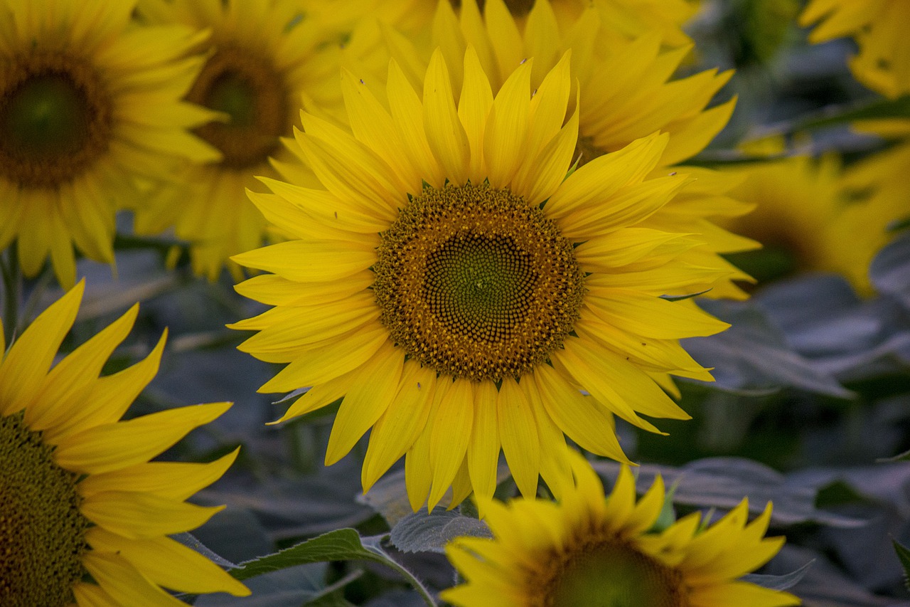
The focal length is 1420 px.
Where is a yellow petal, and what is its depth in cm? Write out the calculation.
Position in the image: (132, 439)
Edge pixels: (57, 463), (230, 405)
Size in the image = √((230 − 57)² + (463 − 405)²) = 182 px
Real size ≈ 7.2 cm
Depth = focal length × real size / size in the image = 1420 × 7.2 / 182 = 56.2 cm
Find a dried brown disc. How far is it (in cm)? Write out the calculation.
Position in the image: (242, 106)
Edge pixels: (227, 45), (257, 163)
Size in the image = √((257 − 227)² + (163 − 45)²) = 122 px
Real size ≈ 6.8 cm
Depth = focal length × real size / size in the image = 1420 × 6.8 / 122 = 79.1 cm
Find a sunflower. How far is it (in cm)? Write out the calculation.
Position in the image: (471, 283)
Edge pixels: (253, 200), (708, 375)
Size in the image = √((708 − 253)² + (375 − 200)²) = 487 px
Real size ≈ 20.4 cm
Depth = focal length × real size / size in the image = 1420 × 20.4 / 487 = 59.5 cm
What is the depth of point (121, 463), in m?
0.56
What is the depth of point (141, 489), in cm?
56.1
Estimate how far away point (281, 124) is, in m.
0.80
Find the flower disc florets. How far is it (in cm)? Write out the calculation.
Position in the image: (477, 282)
Edge pixels: (382, 240), (571, 325)
Size in the image = √((571 − 382)² + (325 − 240)²) = 207 px
Real size ≈ 8.9 cm
Depth = focal length × real size / size in the image = 1420 × 8.9 / 207 = 61.1 cm
